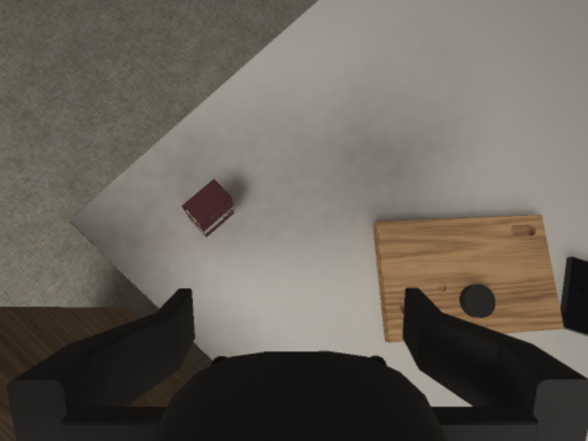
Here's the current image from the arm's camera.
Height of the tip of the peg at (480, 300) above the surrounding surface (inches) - 0.5 in
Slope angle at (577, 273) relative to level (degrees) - 1°
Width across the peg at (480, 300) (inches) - 1.5 in
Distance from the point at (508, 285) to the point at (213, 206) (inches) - 14.3 in
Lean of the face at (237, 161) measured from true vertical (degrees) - 90°
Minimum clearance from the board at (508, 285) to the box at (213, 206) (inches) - 6.7 in
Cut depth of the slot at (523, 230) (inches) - 0.5 in
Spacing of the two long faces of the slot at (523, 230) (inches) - 0.5 in
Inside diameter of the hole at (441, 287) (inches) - 0.4 in
